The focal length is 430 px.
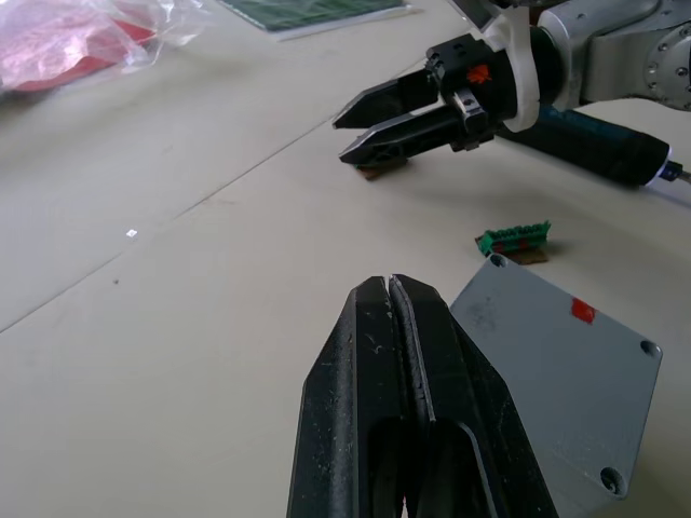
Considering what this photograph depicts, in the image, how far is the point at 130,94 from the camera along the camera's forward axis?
1.091 ft

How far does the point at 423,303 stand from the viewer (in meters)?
0.077

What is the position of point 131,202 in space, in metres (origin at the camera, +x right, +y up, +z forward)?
(-0.129, 0.033, 0.255)

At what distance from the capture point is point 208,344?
7.85 inches

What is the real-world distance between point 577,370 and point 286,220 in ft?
0.574

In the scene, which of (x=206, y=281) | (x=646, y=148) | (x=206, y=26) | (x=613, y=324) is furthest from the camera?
(x=206, y=26)

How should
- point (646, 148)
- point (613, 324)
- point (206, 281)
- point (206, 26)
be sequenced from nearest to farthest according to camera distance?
point (613, 324) < point (206, 281) < point (646, 148) < point (206, 26)

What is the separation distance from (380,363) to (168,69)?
0.385 m

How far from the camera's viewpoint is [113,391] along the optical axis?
17.9 cm

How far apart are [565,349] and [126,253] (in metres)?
0.216

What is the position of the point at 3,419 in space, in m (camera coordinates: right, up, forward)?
(-0.134, -0.064, 0.164)

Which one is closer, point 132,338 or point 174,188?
point 132,338

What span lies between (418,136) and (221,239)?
5.17 inches

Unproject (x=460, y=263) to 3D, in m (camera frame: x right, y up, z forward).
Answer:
(0.069, -0.004, 0.257)

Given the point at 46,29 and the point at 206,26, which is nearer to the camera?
the point at 46,29

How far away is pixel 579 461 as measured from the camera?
0.426ft

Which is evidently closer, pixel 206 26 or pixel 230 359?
pixel 230 359

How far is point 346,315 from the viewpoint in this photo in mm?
76

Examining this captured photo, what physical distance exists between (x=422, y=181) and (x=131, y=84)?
0.248 m

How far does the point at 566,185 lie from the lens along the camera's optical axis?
334 mm

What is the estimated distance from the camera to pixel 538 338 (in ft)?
0.529

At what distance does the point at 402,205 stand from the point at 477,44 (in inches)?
4.16

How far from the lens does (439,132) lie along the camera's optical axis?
0.254m
